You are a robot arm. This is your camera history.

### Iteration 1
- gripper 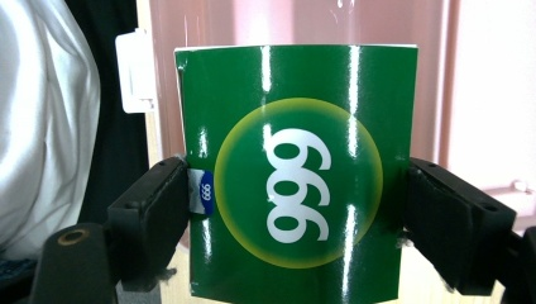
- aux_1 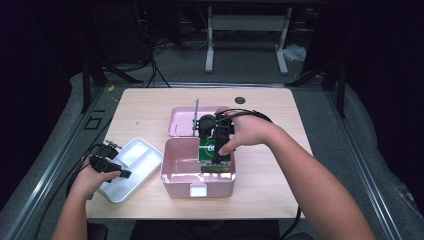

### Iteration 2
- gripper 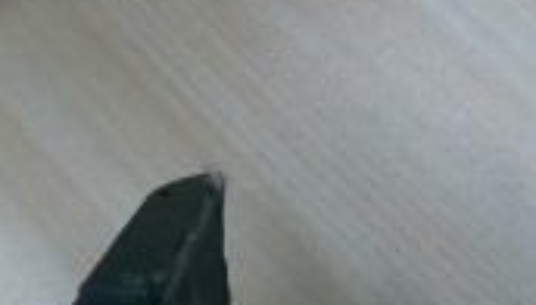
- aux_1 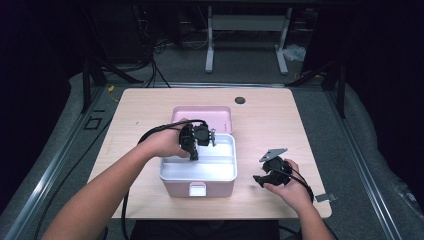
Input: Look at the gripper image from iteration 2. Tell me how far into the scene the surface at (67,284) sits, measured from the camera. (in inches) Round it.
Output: roughly 5 inches
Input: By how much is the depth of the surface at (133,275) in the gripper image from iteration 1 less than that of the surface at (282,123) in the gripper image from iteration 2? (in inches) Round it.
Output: 3 inches
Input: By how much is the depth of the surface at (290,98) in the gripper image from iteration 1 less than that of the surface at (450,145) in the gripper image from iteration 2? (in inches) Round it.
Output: 2 inches
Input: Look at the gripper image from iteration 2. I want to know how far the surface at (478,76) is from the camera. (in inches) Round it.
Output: roughly 6 inches
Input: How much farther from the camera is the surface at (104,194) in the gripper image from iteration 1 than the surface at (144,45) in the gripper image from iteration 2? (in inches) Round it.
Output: 8 inches
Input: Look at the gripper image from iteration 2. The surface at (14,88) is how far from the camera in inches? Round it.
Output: roughly 6 inches
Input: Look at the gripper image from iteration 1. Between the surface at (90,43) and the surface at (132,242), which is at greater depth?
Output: the surface at (90,43)
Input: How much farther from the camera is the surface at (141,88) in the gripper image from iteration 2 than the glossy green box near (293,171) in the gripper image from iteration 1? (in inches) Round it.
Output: 2 inches
